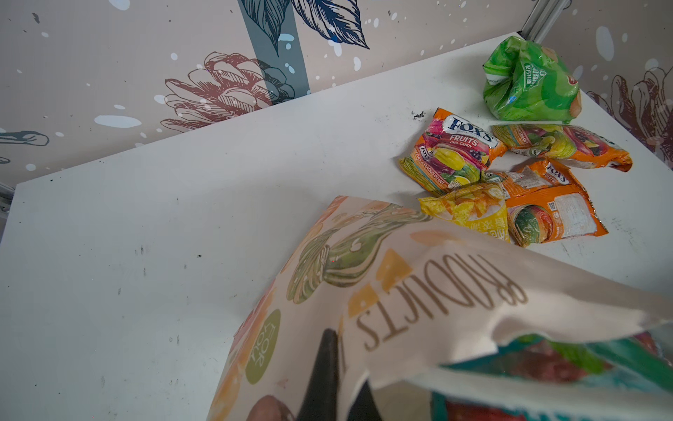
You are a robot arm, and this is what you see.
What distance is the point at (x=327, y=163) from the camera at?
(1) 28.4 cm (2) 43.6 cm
2

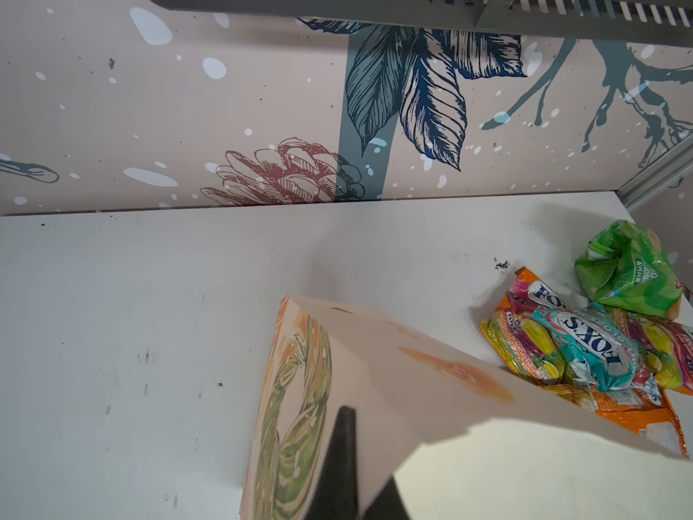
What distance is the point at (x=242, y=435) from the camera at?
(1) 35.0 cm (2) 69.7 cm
1

